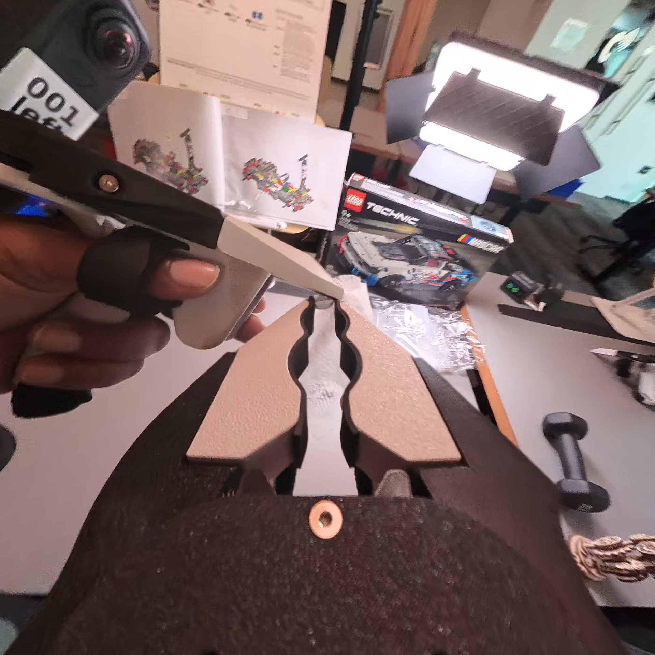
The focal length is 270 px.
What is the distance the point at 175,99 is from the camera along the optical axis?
1.609 ft

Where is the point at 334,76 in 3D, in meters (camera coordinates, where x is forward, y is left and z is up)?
(4.404, -0.107, 4.016)

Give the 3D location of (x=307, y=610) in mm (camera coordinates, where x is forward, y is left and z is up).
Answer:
(40, 3, -41)

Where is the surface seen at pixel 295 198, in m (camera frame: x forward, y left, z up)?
(0.600, 0.069, 0.283)

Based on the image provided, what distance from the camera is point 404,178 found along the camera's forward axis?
1.971 meters

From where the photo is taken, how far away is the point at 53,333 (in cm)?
11.6

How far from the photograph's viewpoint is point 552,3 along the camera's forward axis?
309.8 cm

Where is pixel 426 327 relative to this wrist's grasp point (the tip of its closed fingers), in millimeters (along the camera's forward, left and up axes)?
(546, -251, -15)

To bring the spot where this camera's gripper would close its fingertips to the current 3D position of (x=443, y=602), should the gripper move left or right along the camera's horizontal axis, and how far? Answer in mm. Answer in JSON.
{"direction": "right", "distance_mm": 17}

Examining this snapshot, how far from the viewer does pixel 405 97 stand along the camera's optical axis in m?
0.443

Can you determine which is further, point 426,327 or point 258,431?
point 426,327

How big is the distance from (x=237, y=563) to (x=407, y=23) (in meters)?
2.899

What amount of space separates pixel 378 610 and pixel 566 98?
54.6cm

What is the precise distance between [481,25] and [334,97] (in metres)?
2.655

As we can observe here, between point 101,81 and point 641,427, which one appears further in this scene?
point 641,427

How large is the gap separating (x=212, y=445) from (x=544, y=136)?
51.2 cm

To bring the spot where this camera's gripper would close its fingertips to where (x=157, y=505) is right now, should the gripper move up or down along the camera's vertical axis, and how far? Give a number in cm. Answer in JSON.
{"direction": "down", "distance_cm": 5.0}

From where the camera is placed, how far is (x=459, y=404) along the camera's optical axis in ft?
0.253

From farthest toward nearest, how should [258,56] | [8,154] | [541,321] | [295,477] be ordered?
[541,321], [258,56], [295,477], [8,154]

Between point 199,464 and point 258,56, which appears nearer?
point 199,464

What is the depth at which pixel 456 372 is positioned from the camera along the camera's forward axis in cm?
67.4

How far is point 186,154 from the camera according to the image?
528mm

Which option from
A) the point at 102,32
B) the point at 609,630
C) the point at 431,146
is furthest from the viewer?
the point at 431,146

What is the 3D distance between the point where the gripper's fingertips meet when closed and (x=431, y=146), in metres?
0.644

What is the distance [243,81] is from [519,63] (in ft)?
1.475

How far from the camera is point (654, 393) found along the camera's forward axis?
63.9cm

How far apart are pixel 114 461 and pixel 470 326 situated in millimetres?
770
